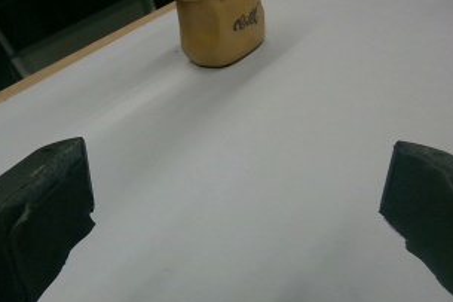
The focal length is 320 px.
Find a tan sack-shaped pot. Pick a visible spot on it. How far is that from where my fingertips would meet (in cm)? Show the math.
Where the fingertips would meet: at (242, 172), depth ≈ 11.2 cm
Tan sack-shaped pot: at (222, 12), depth ≈ 26.7 cm
Ahead = object depth - fingertip depth = 26.7 - 11.2 = 15.5 cm
Right of the fingertips ≈ -0.3 cm
Down from the fingertips ≈ -13.0 cm
Total distance = √(ahead² + right² + down²) = √(15.5² + (-0.3)² + (-13.0)²) = 20.2 cm
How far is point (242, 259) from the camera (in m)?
0.153
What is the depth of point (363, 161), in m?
0.181
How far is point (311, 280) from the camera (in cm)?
13.8
